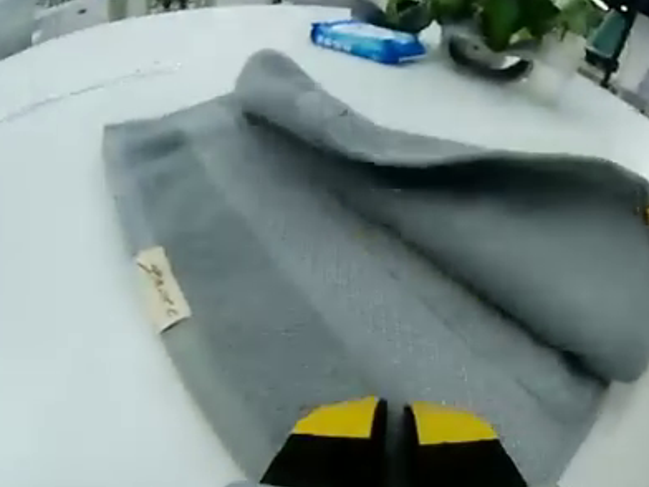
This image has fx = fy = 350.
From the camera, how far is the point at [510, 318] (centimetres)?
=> roughly 15.1 centimetres
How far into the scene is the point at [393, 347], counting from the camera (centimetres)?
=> roughly 14.2 centimetres
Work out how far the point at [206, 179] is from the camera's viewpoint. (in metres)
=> roughly 0.210 metres
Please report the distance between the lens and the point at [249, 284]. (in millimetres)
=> roughly 160 millimetres
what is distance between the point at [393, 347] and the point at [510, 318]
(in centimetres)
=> roughly 6.3 centimetres
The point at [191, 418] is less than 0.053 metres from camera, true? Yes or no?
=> no
